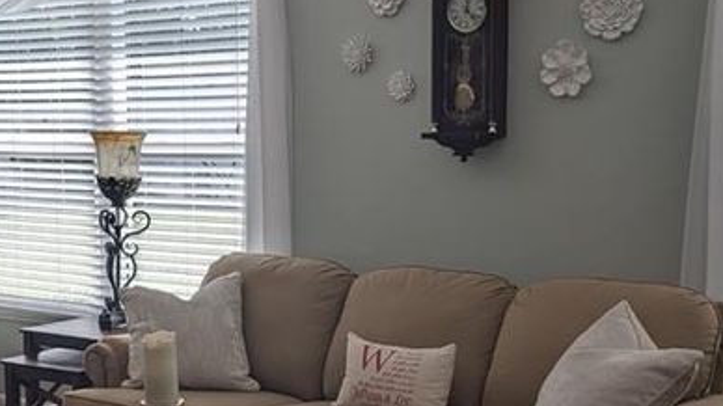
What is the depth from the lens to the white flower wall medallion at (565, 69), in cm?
427.3
